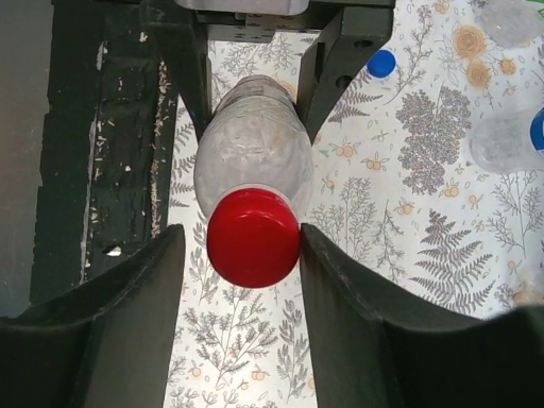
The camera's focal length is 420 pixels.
The red cap at (253, 227) measures 3.0 centimetres across.
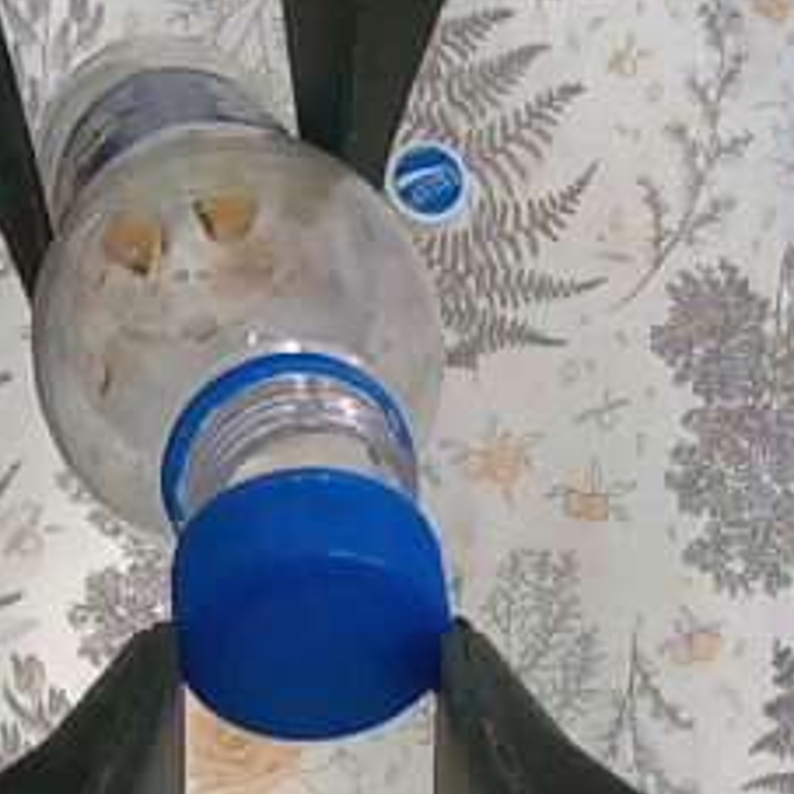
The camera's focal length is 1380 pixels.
The cap at (309, 571) measures 2.9 centimetres across.
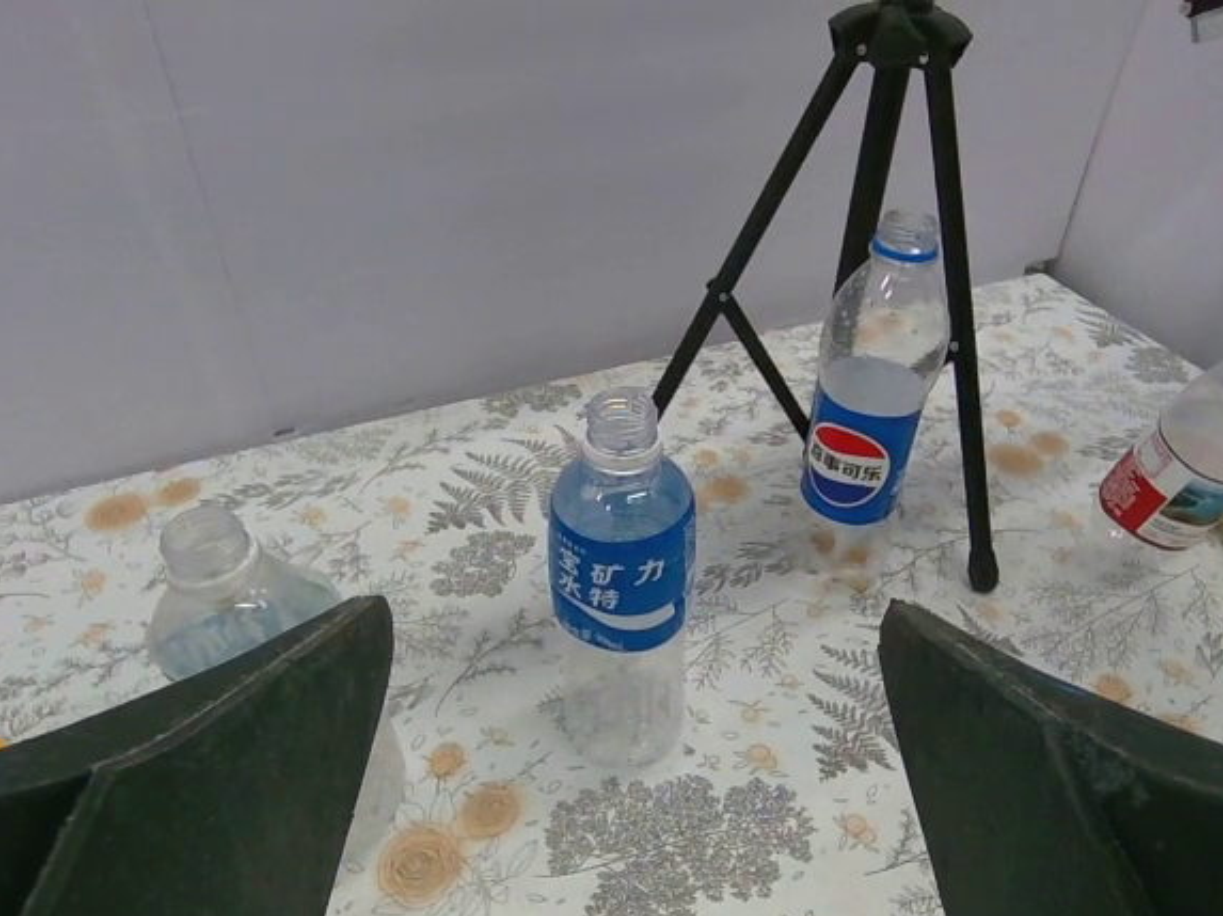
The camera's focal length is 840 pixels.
The big bottle at (882, 353) measures 5.4 centimetres across.
